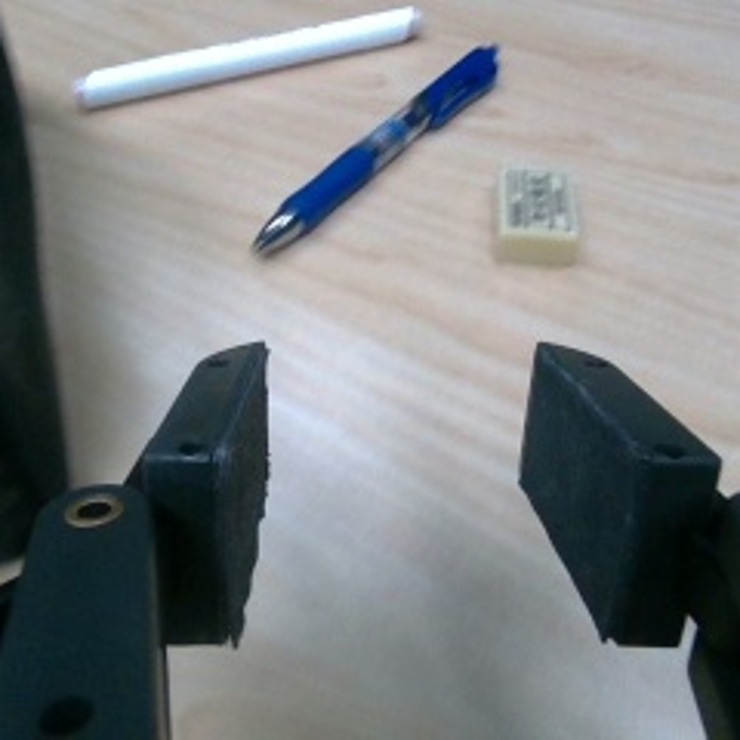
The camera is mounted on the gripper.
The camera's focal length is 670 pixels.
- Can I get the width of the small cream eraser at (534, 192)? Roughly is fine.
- Maybe 2 centimeters.
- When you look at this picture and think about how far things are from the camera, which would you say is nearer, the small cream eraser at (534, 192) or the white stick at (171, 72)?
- Pretty sure it's the small cream eraser.
